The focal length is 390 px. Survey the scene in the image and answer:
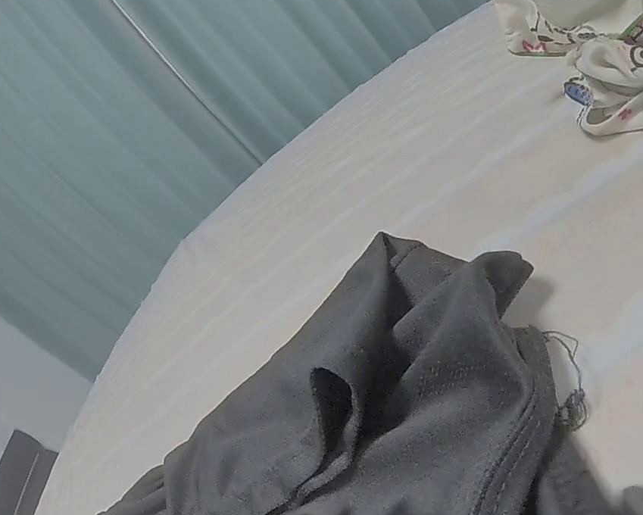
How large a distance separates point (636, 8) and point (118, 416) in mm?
600

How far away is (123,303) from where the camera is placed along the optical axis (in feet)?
6.478

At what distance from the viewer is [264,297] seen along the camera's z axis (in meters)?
0.326

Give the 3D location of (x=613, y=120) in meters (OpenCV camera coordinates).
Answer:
(0.131, -0.071, 0.147)

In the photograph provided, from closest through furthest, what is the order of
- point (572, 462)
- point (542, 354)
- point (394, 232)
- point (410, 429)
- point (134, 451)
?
point (572, 462), point (542, 354), point (410, 429), point (394, 232), point (134, 451)

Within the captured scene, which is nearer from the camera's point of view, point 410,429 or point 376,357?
point 410,429

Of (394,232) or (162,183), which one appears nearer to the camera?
(394,232)

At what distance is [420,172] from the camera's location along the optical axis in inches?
10.86

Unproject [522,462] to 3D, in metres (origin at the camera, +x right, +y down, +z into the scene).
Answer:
(0.053, 0.058, 0.090)

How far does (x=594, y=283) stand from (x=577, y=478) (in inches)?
2.47

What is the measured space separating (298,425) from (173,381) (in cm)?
23.9

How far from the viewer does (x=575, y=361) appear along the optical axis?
92mm

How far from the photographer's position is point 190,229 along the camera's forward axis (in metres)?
1.730

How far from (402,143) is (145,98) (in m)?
1.407

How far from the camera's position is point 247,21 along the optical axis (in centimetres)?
130.1

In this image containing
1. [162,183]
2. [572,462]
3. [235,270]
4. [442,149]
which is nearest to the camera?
[572,462]

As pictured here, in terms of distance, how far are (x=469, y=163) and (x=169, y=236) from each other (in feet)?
5.557

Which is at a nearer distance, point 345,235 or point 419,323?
point 419,323

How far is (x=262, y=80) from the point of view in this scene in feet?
4.588

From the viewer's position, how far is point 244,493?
0.583 feet

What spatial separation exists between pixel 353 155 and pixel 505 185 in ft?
0.945

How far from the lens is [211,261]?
2.080ft

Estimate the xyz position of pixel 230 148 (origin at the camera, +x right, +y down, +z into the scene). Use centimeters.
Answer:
(-35.2, -40.5, 153.2)
